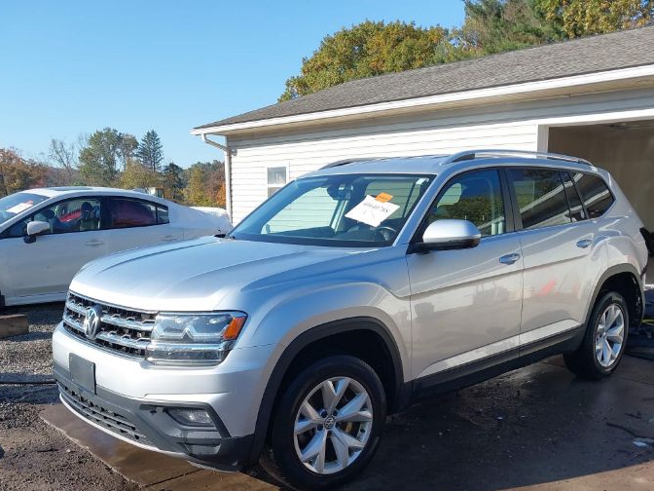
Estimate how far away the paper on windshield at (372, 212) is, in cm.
423.8
